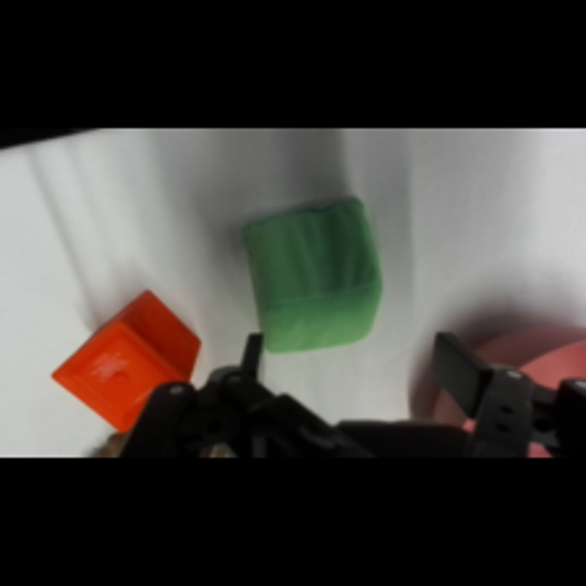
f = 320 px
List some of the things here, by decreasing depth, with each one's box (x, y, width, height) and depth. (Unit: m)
1. green fabric cube: [243, 199, 139, 154]; 0.187 m
2. orange plastic block: [52, 290, 149, 142]; 0.181 m

